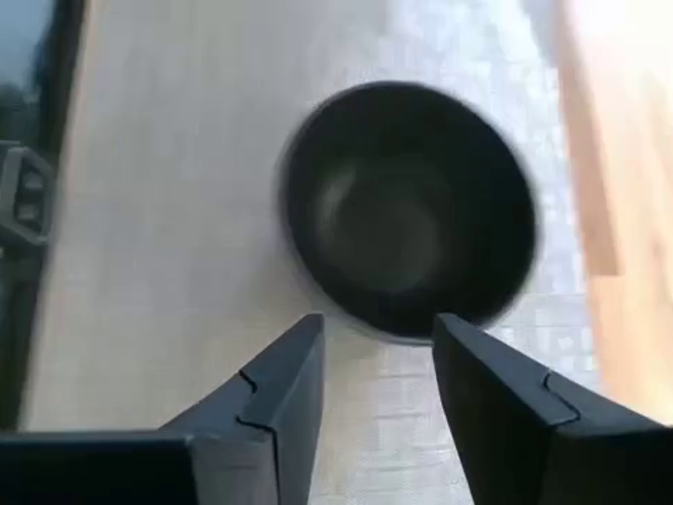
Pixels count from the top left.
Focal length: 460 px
Comparing how far the surface at x=368, y=463 and the surface at x=114, y=32 are from the camera, the farther is the surface at x=114, y=32.
Measured point to point, the bowl at x=411, y=211 and the surface at x=271, y=223 are nine centimetres apart.
From the surface at x=368, y=463 to the surface at x=550, y=89 it is thirty-three centimetres.
